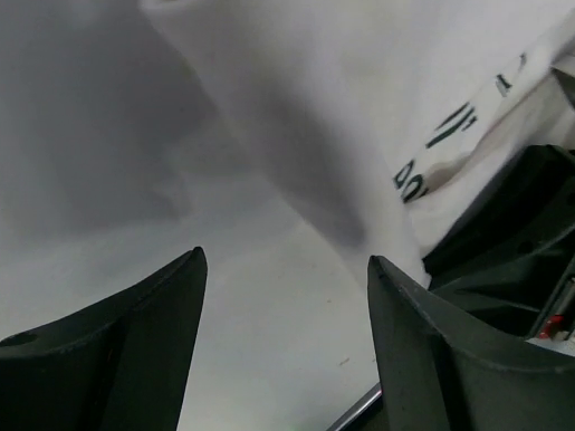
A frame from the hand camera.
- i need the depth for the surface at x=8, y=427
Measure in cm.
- 5.8 centimetres
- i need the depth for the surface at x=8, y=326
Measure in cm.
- 15.0 centimetres
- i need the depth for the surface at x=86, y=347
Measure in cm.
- 7.2 centimetres
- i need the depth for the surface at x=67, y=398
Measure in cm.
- 6.6 centimetres
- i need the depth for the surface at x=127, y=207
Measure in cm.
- 14.7 centimetres
